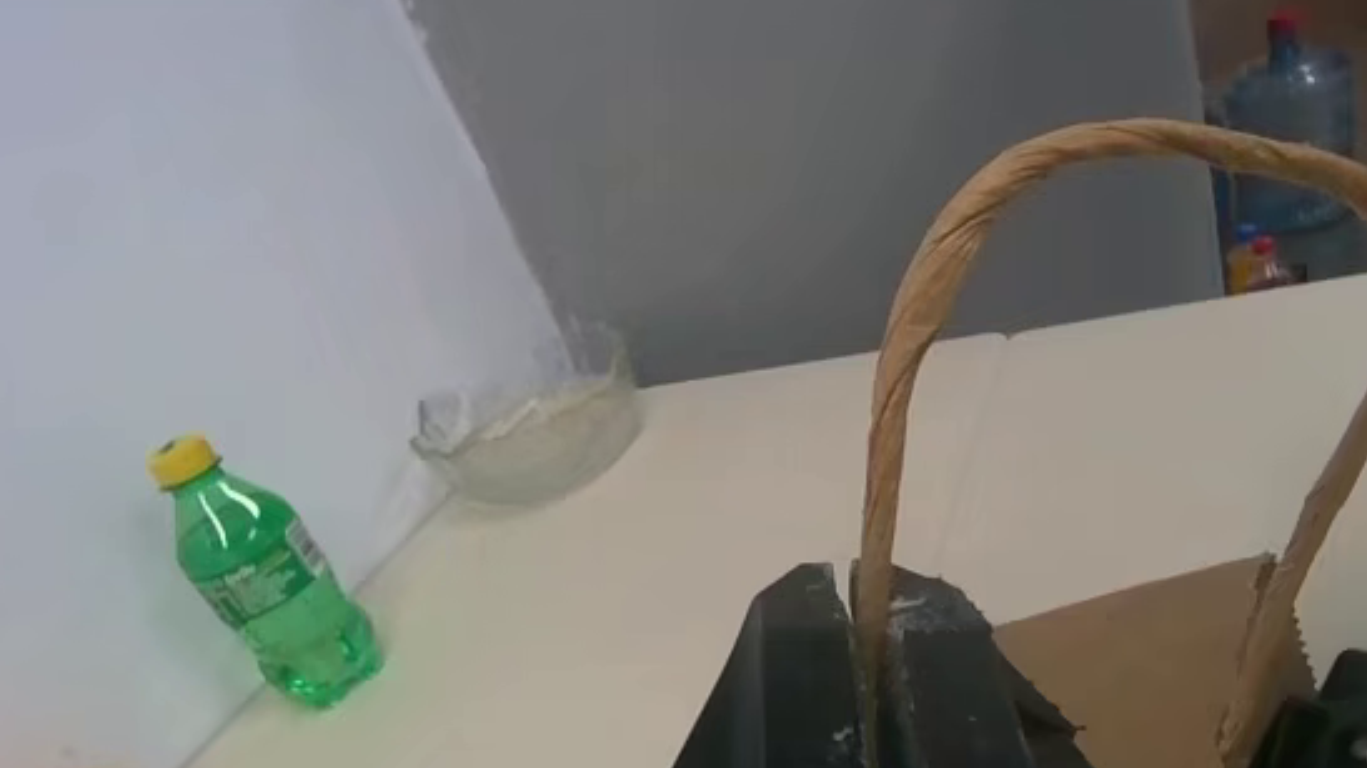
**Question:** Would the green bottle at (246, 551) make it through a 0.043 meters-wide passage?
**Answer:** No.

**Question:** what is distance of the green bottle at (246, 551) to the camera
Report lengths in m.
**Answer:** 0.512 meters.

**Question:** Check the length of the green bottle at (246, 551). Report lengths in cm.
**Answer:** 16.4 centimeters.

